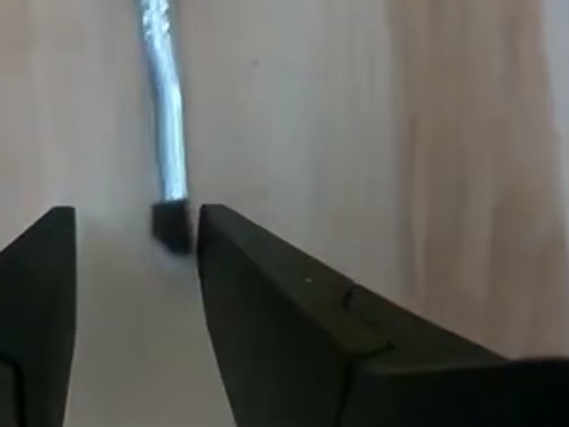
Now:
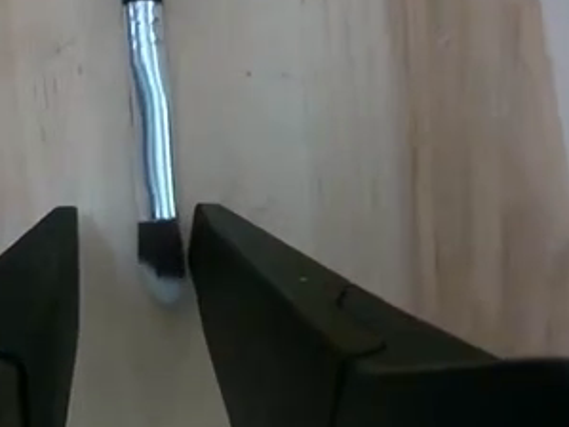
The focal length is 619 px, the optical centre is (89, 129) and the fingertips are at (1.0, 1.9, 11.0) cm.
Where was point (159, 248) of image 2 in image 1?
[170, 228]
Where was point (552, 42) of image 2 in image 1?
[549, 42]
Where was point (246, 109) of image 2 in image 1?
[253, 98]
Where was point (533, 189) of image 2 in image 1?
[524, 185]
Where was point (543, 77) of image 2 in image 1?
[538, 76]
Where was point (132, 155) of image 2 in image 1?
[144, 139]
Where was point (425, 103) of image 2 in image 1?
[423, 97]
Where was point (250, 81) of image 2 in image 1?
[256, 70]
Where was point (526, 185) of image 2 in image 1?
[517, 181]
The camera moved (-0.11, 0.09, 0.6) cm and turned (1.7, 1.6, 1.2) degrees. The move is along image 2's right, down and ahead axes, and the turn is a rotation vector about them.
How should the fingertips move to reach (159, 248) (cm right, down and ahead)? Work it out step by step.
In image 1: (170, 228)
Lens distortion: small, but there's too little parallax to triangulate reliably
Depth ≈ 10.7 cm
Right of the camera = (x − centre x) × depth / focal length = (159 − 89) × 10.7 / 619 = 1.2 cm
Down from the camera = (y − centre y) × depth / focal length = (248 − 129) × 10.7 / 619 = 2.1 cm
From the fingertips = (right, down, depth) − fingertips = (1.2, 2.1, 10.7) − (1.0, 1.9, 11.0) = (0.2, 0.2, -0.3) cm
Is that point where the fingertips would close? yes
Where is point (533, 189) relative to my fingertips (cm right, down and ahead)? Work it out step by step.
In image 1: (524, 185)
Lens distortion: small
Corrected for the turn = (524, 185) rotated by (-1.7, -1.6, -1.2) degrees = (501, 194)
Shift in x = 501 − 533 = -32 px
Pixels from centre = 501 − 89 = 412 px
Depth = (focal length × move right − pixels from centre × move ahead) / shift = (619 × (-0.11) − 412 × 0.6) / (-32) = (-68.09 − 247.2) / (-32) = -315.29 / (-32) = 9.9 cm
Right of the camera ≈ 7.2 cm
Down from the camera ≈ 1.0 cm
From the fingertips = (right, down, depth) − fingertips = (7.2, 1.0, 9.9) − (1.0, 1.9, 11.0) = (6.2, -0.9, -1.1) cm
Is that point where the fingertips would close? no
